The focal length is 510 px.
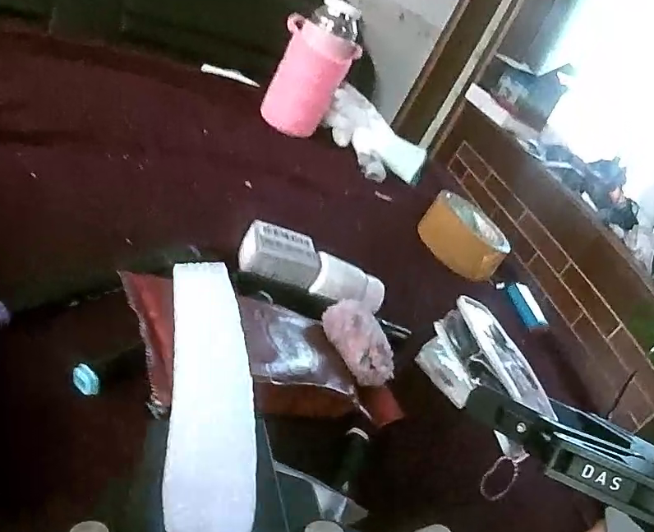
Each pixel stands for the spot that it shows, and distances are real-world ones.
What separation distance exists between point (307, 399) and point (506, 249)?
0.400m

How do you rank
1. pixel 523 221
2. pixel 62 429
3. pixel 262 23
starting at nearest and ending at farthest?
pixel 62 429, pixel 523 221, pixel 262 23

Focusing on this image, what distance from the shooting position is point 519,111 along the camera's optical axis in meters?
1.320

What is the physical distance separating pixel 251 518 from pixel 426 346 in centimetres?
31.2

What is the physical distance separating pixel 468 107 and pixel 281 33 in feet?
2.065

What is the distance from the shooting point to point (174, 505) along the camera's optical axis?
76 millimetres

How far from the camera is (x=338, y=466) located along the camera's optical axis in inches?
9.87

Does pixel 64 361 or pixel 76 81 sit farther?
pixel 76 81

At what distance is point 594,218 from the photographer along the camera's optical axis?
3.555 ft

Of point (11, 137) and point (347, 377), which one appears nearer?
point (347, 377)

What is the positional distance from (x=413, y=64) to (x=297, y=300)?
1860mm

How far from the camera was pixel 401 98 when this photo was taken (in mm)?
2011

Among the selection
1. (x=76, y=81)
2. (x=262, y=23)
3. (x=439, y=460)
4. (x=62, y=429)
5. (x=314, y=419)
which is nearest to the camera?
(x=62, y=429)

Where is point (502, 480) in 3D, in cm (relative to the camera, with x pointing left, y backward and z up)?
(-13.5, -32.7, -14.8)

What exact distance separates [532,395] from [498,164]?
120.9 centimetres

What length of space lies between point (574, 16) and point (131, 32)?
55.02 inches

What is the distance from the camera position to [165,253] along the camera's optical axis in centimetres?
30.6

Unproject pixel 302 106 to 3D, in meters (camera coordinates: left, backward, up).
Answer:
(0.023, -0.602, 0.196)

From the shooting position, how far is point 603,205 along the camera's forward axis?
3.611 ft

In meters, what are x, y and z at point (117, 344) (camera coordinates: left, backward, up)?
(0.108, -0.244, -0.041)

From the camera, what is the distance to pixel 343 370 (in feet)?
0.940

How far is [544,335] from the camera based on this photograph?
566 mm

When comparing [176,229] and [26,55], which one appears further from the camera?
[26,55]
